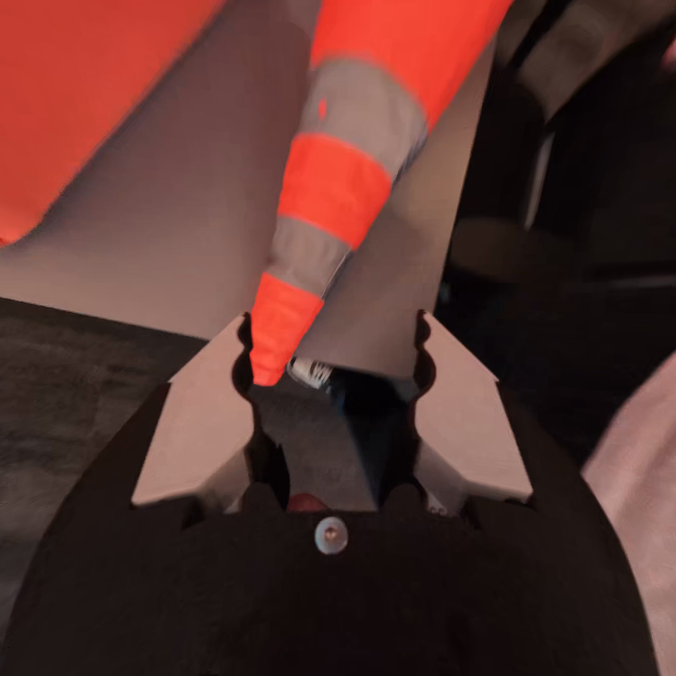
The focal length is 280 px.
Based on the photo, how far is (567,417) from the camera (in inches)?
12.04

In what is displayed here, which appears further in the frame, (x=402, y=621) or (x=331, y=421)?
(x=331, y=421)

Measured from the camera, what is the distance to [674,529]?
0.142 metres

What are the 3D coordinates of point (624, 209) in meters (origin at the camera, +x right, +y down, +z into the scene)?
(0.489, -0.219, 0.485)

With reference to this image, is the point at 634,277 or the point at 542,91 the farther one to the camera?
the point at 542,91

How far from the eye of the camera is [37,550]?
0.167ft

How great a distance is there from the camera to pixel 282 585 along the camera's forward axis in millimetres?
44

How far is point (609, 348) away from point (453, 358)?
1.156 ft

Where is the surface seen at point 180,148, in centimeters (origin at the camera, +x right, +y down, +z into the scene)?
(-16.6, -19.9, 29.8)

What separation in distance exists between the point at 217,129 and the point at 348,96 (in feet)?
0.542

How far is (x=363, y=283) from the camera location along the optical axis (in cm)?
35.0

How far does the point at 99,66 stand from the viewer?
0.223 metres

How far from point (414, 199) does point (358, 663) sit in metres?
0.400

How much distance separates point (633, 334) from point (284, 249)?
39.3cm

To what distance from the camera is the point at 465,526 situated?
51 millimetres

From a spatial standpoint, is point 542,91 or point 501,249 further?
point 542,91

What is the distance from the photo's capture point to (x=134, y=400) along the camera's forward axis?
3.008 feet

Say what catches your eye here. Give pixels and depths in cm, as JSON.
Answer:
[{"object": "orange cone", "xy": [329, 197], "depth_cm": 24.1}, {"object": "grey bench", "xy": [175, 219], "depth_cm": 30.1}]
